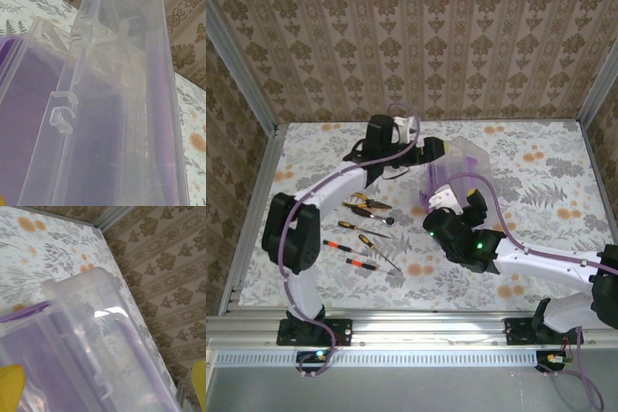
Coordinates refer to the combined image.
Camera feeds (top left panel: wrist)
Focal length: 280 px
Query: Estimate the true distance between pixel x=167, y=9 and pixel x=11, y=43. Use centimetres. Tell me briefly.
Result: Measured point to point, pixel x=167, y=9 and pixel x=11, y=43 are 36.0 centimetres apart.
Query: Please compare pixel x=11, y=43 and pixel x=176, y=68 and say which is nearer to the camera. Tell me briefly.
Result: Of pixel x=11, y=43 and pixel x=176, y=68, the camera is closer to pixel x=11, y=43.
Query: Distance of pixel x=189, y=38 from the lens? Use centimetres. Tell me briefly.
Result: The z-distance from the camera to pixel x=189, y=38 is 58.7 centimetres.
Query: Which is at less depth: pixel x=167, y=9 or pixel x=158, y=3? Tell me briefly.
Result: For pixel x=167, y=9 versus pixel x=158, y=3, closer to the camera is pixel x=158, y=3.
